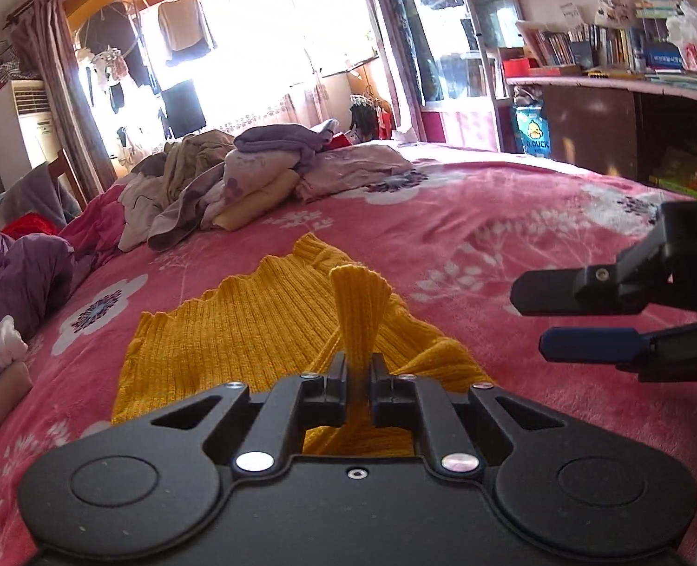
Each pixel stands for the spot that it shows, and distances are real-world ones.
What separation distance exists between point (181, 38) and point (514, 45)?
2.76m

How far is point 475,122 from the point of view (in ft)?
5.30

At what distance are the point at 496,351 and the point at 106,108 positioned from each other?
305.5 centimetres

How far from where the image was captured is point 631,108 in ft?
1.97

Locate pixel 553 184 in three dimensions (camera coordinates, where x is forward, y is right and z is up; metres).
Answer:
(0.410, 0.286, 0.138)

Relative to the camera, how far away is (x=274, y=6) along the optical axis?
2.49m

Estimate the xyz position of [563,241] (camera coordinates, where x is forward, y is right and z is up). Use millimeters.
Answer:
(286, 206, 40)

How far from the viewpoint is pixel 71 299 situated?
631 mm

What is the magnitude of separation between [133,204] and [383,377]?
39.81 inches

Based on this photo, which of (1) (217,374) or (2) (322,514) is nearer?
(2) (322,514)

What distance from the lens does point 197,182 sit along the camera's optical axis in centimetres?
65.7

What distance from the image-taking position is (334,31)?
2775 mm

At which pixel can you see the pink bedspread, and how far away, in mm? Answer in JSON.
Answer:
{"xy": [495, 224], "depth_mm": 343}

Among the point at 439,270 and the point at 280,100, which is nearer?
the point at 439,270

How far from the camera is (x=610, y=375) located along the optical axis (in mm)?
157

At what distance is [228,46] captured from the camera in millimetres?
2535

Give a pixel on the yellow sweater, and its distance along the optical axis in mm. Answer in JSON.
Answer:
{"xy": [263, 315], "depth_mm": 304}

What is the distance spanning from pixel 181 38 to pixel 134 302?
10.303 ft
